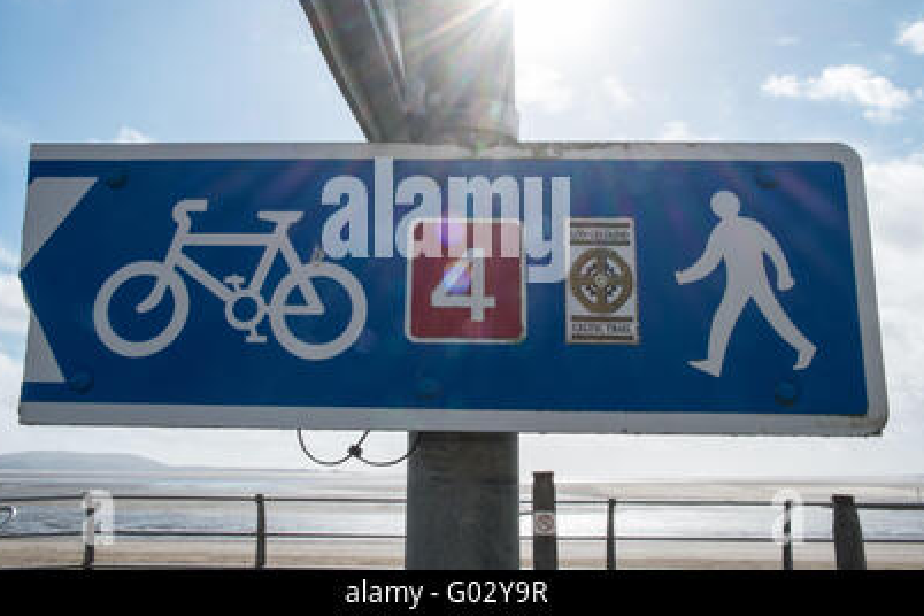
Q: Depth reading at the blue road sign at pixel (449, 290), in centimetres? Return JSON.
A: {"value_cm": 74.0}
Q: Estimate the physical length of the blue road sign at pixel (449, 290) from the picture. (in centimetres) Return JSON.
A: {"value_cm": 69.0}
